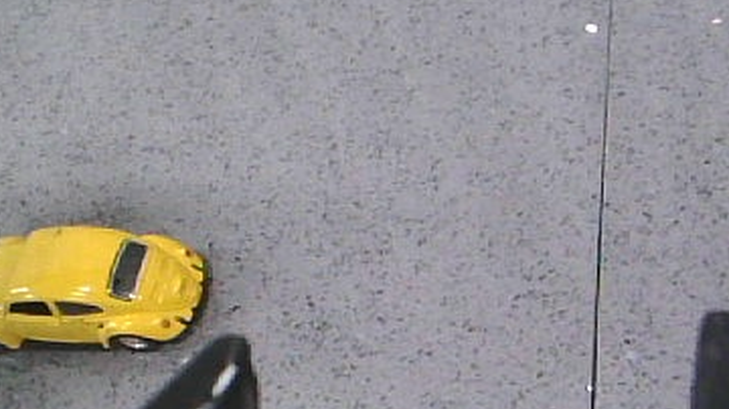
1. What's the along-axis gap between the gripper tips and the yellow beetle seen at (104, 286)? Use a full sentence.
The remaining forward travel before the fingers are even with the yellow beetle seen at (104, 286) is 9.9 in.
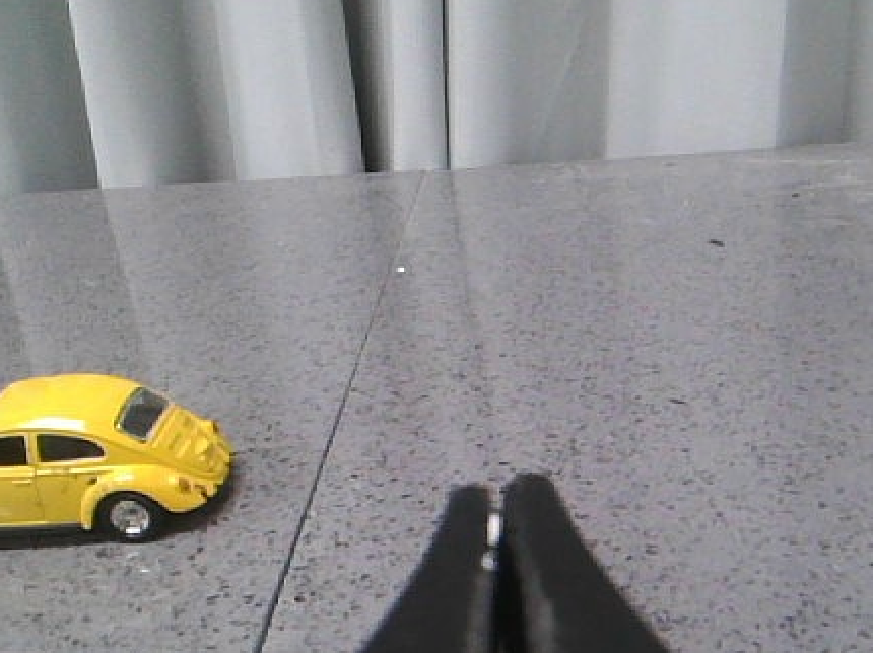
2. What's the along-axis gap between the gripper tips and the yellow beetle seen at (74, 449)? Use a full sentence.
The remaining forward travel before the fingers are even with the yellow beetle seen at (74, 449) is 6.2 in.
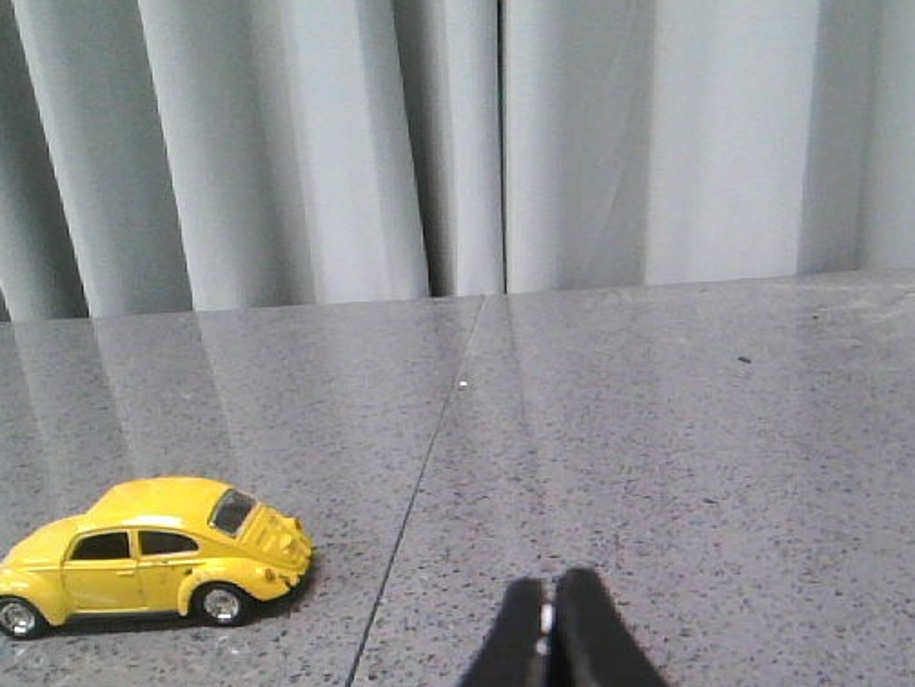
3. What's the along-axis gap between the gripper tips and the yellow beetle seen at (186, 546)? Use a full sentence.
The remaining forward travel before the fingers are even with the yellow beetle seen at (186, 546) is 6.3 in.
